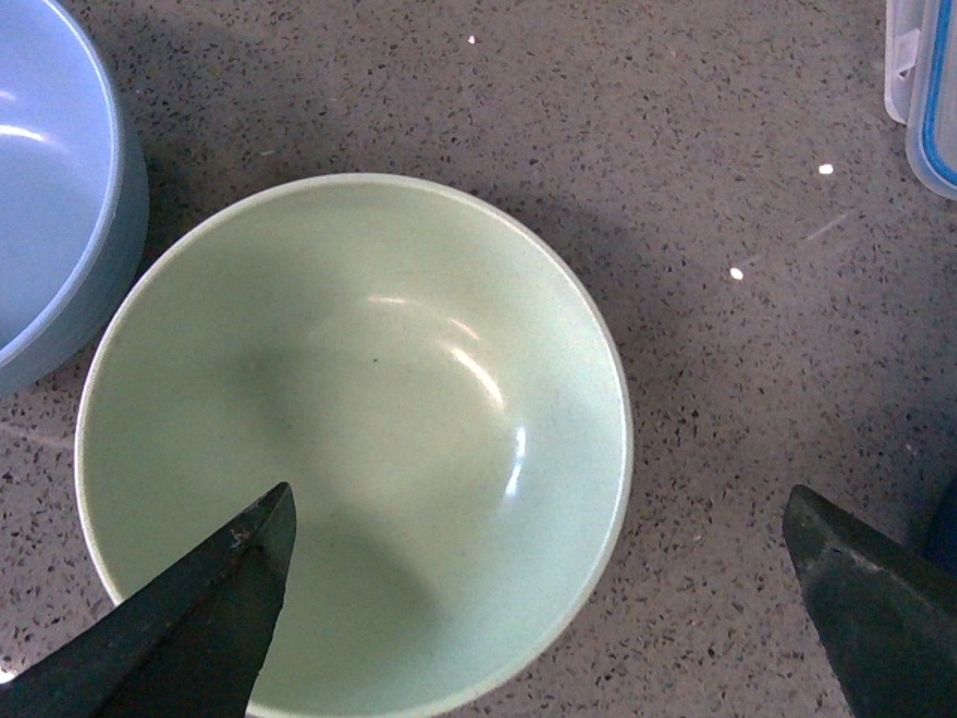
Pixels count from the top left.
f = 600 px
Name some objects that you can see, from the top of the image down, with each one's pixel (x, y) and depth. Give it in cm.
- light blue bowl: [74, 190]; 20.4 cm
- light green bowl: [441, 401]; 20.1 cm

